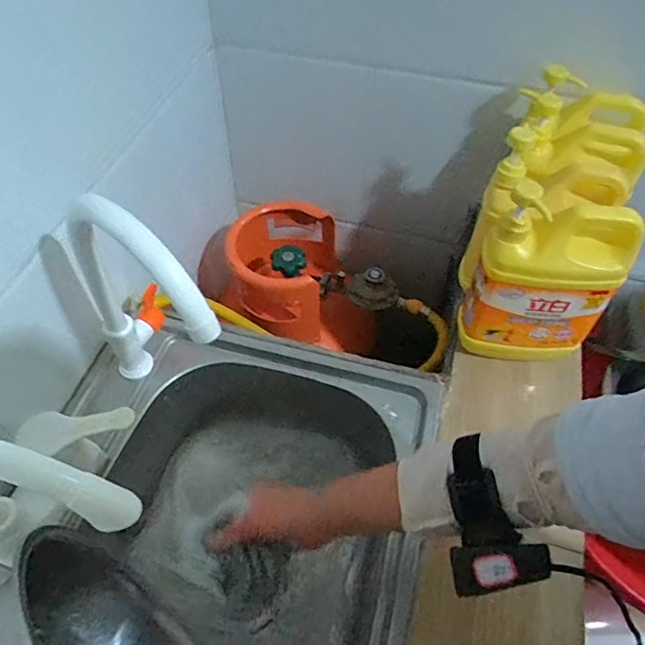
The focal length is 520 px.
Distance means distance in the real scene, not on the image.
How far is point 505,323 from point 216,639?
1.629 feet

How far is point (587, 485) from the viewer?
316 mm

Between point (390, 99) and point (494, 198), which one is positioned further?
point (390, 99)

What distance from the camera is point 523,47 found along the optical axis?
679 mm

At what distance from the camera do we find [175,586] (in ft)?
2.07

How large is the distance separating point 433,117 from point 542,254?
340 mm

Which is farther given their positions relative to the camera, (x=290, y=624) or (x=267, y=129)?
(x=267, y=129)

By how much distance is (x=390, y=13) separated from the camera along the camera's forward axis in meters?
0.67

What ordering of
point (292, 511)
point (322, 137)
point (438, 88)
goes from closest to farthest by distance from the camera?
1. point (292, 511)
2. point (438, 88)
3. point (322, 137)

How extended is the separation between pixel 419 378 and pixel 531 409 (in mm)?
143

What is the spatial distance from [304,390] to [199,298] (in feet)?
1.24

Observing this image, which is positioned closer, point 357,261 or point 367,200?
point 367,200

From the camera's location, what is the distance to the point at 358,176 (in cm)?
89.9

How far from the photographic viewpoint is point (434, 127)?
785 millimetres

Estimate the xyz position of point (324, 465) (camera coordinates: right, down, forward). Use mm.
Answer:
(3, 205, 741)

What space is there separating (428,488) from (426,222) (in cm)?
61.7

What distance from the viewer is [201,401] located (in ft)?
2.40

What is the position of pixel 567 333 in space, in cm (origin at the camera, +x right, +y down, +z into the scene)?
(28.5, 1.2, 60.0)

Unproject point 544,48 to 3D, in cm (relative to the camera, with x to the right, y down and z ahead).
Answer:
(28.9, -35.7, 67.3)

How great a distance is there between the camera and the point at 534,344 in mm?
615

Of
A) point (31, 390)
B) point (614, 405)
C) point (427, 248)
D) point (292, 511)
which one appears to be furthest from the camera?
point (427, 248)

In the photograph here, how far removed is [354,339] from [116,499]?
55.6 cm

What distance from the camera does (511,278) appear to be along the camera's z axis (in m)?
0.54
